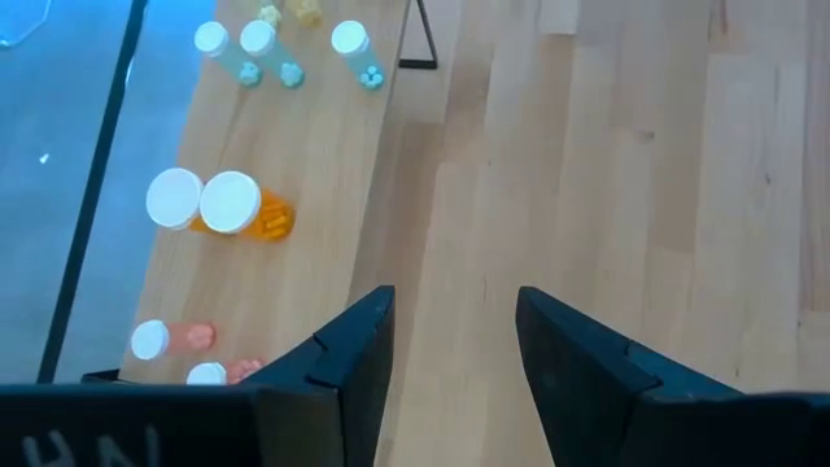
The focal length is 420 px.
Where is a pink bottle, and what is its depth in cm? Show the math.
Location: (162, 337)
Endpoints: (131, 343), (213, 329)
Size in pixels = √((213 - 131)² + (343 - 329)²) = 83 px
True size ≈ 6.1 cm
Depth = focal length × true size / size in pixels = 420 × 6.1 / 83 = 30.9 cm
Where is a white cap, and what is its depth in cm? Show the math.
Location: (174, 192)
Endpoints: (168, 228), (178, 168)
Size in pixels = √((178 - 168)² + (228 - 168)²) = 61 px
True size ≈ 4.7 cm
Depth = focal length × true size / size in pixels = 420 × 4.7 / 61 = 32.4 cm
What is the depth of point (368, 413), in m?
0.076
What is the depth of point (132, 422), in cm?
3.5
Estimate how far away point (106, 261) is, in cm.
148.8
